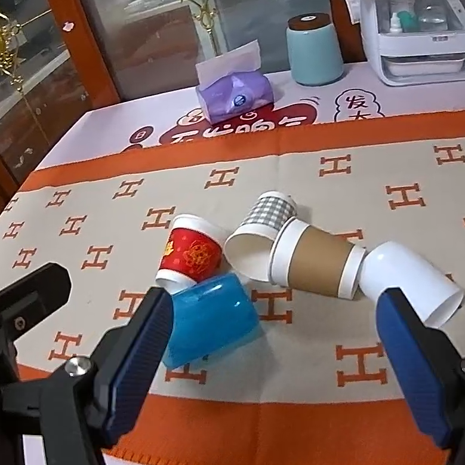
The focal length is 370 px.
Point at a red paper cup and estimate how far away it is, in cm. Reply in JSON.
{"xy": [191, 253], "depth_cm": 37.0}
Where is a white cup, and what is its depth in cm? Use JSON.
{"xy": [391, 264], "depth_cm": 31.1}
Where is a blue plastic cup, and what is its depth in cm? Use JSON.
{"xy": [215, 314], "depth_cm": 31.5}
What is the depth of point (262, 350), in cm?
32.8
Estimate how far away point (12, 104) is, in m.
1.031
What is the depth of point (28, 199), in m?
0.634
